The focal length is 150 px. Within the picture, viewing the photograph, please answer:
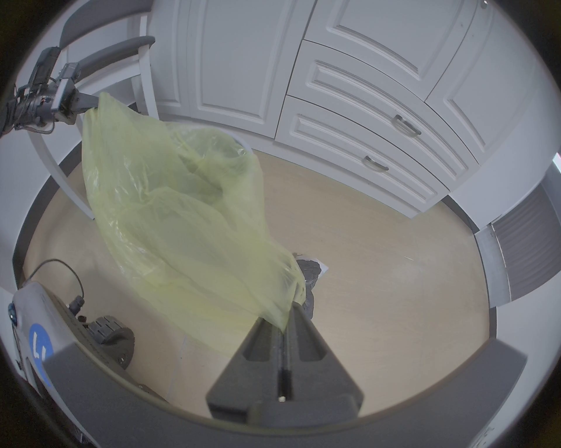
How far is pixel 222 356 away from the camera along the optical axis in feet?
0.839

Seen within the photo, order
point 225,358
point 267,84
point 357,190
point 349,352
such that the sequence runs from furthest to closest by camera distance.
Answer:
point 357,190
point 267,84
point 349,352
point 225,358

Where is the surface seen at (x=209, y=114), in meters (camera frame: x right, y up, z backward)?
(-0.295, 0.453, -0.505)

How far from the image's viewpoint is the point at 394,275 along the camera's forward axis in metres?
0.472

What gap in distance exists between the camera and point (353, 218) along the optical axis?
55.5 cm

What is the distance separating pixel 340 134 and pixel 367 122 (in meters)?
0.103

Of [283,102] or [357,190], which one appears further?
[357,190]

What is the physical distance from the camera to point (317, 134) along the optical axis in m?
0.486

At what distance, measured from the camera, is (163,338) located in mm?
239

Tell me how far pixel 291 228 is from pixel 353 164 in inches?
14.20

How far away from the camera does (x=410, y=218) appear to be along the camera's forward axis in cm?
66.5

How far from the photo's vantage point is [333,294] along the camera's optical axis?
391 mm

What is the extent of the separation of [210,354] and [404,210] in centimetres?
94.1

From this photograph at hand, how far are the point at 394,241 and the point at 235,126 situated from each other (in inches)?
32.24

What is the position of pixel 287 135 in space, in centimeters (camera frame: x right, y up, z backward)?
(2.5, 33.3, -51.8)

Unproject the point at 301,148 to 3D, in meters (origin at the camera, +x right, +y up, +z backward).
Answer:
(0.084, 0.294, -0.549)

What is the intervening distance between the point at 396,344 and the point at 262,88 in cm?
95.8

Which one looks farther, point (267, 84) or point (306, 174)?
point (306, 174)

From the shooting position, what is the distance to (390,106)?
323 mm

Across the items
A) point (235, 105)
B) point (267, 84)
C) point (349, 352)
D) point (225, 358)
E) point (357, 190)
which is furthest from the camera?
point (357, 190)

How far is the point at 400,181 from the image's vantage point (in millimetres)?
517

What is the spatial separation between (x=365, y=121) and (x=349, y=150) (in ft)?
0.404
